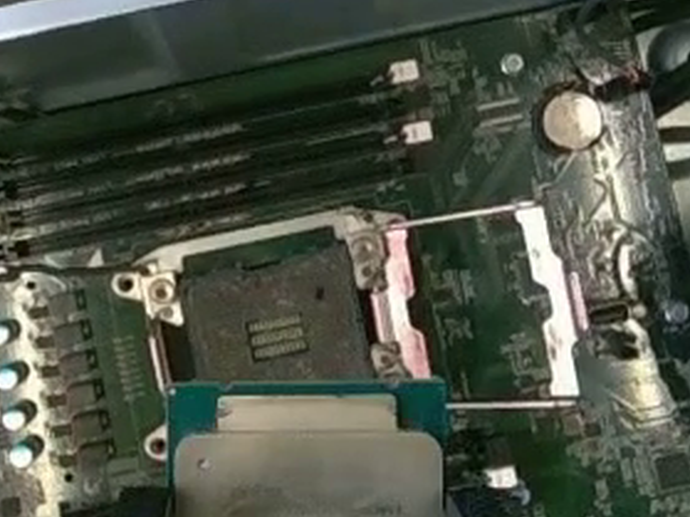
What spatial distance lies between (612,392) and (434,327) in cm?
6.4

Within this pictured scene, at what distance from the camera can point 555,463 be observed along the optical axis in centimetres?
34.8

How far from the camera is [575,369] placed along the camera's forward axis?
13.69 inches

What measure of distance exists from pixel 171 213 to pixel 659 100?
17.7 centimetres

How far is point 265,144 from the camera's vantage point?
1.100 ft

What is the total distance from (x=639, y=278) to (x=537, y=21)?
9.5 cm

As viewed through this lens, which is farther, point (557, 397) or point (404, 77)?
point (557, 397)

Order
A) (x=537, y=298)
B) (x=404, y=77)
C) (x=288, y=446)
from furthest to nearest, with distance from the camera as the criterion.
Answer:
(x=537, y=298), (x=404, y=77), (x=288, y=446)

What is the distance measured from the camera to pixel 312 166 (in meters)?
0.337

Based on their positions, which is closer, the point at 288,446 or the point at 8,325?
the point at 288,446

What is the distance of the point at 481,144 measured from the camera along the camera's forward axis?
34.3 cm

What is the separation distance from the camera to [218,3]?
235 mm

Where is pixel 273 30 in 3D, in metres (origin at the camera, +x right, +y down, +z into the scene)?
(-0.021, -0.067, 0.283)

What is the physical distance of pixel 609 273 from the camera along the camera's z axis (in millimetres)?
347

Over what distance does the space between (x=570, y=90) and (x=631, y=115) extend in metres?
0.024

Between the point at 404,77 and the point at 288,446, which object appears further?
the point at 404,77

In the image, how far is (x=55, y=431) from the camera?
1.091ft

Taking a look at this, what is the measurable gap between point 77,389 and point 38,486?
0.037 metres

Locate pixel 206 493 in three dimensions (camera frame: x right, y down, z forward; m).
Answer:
(-0.022, 0.037, 0.159)

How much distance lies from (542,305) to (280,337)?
9.0cm

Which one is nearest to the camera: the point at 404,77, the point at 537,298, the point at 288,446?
the point at 288,446

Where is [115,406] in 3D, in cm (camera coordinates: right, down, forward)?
(-7.8, 5.0, 33.5)

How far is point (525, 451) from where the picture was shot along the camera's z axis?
1.139ft
